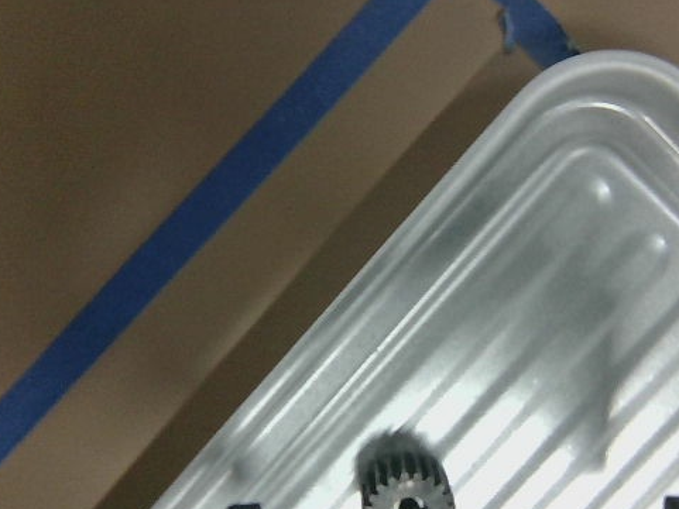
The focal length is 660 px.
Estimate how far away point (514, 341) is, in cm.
15.7
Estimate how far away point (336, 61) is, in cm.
14.6
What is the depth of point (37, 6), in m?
0.139
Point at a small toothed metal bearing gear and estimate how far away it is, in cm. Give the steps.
Pixel: (405, 494)
Endpoints: (363, 497), (451, 492)
Span in pixels = √((451 − 363)² + (497 − 492)²) = 88 px
Real span ≈ 2.0 cm
Distance = focal length × real span ÷ span in pixels = 660 × 2.0 ÷ 88 = 15.0 cm
